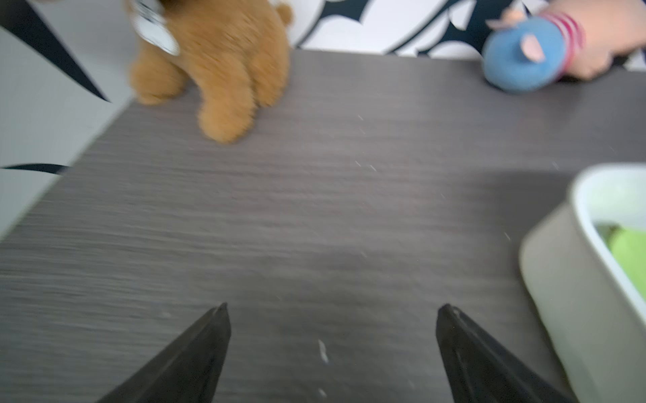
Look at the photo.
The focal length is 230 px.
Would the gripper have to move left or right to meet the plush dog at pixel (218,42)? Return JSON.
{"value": "left"}
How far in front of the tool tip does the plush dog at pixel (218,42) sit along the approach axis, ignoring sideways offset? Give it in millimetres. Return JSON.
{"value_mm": 165}
